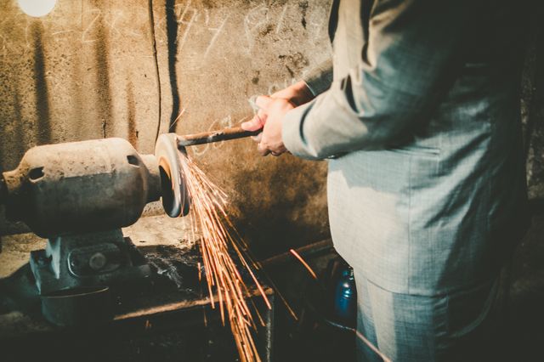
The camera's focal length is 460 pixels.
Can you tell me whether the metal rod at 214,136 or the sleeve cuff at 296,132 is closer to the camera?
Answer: the sleeve cuff
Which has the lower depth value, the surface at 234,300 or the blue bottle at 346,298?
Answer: the surface at 234,300
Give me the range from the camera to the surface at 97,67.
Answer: 1.53 metres
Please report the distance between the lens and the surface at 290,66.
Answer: 1.80 metres
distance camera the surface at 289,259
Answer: 2.01 metres
